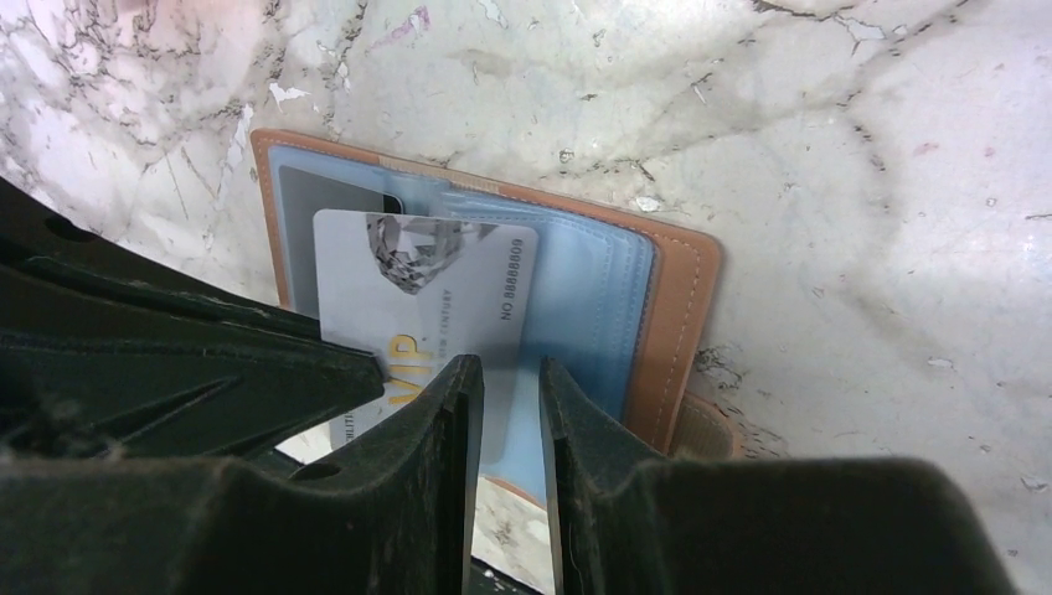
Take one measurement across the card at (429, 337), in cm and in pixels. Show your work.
True size ~ 5.3 cm
Edge pixels: (321, 327), (517, 346)
Size in pixels = sqrt((517 - 321)**2 + (346 - 327)**2) = 197 px
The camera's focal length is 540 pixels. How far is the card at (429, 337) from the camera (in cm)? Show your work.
Depth = focal length * true size / size in pixels = 540 * 5.3 / 197 = 14.5 cm
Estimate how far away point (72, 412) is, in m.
0.123
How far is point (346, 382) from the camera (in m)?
0.145
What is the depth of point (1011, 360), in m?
0.097
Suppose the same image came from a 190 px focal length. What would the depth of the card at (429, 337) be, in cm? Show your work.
Depth = focal length * true size / size in pixels = 190 * 5.3 / 197 = 5.1 cm
